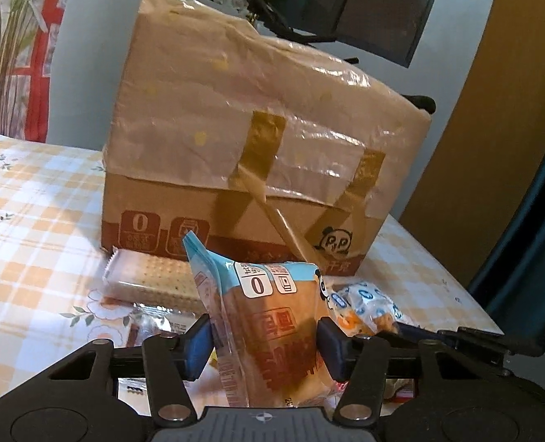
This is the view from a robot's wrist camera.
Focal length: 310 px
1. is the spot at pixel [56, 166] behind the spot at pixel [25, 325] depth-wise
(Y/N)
Y
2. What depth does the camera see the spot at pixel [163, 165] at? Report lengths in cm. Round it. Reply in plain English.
The depth is 22 centimetres.
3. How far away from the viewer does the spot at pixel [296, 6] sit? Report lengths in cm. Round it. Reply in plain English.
151 centimetres or so.
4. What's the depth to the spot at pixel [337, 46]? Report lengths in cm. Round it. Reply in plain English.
Roughly 134 centimetres from the viewpoint.
